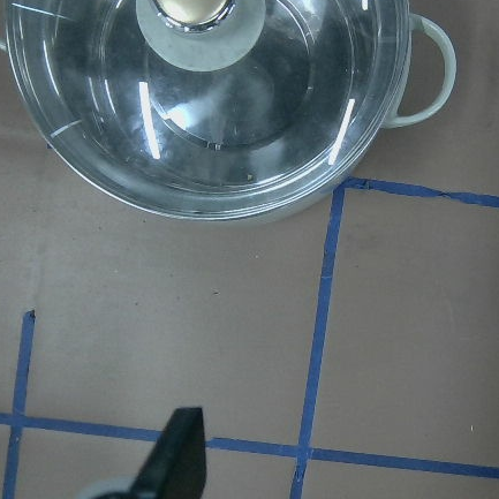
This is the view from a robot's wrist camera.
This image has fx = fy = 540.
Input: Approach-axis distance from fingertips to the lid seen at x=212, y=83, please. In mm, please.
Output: It's 273 millimetres.
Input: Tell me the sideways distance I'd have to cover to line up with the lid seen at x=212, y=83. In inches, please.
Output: Should be 3.9 inches left.
